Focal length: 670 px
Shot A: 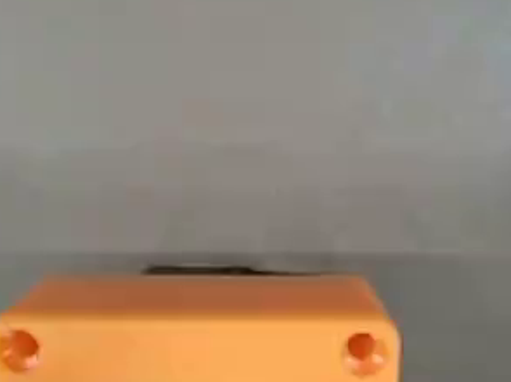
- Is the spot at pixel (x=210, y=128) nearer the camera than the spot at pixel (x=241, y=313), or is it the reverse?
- the spot at pixel (x=241, y=313)
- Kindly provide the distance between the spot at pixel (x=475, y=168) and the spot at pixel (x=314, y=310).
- ~12.0 cm
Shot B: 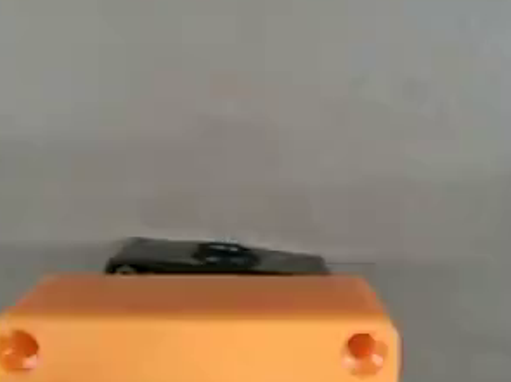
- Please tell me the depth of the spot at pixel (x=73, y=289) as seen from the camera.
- ~14.2 cm
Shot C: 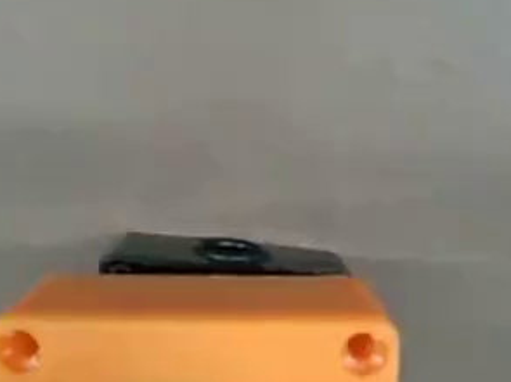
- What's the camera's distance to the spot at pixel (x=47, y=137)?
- ~20.1 cm
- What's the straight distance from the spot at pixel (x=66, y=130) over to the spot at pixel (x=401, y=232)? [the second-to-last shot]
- ~11.6 cm
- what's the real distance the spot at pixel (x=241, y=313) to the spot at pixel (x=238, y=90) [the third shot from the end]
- ~11.3 cm
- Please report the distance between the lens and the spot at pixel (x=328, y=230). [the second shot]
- ~22.6 cm
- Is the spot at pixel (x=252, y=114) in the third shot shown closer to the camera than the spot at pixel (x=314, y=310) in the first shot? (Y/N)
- N
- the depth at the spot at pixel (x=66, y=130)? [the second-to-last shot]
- ~22.0 cm
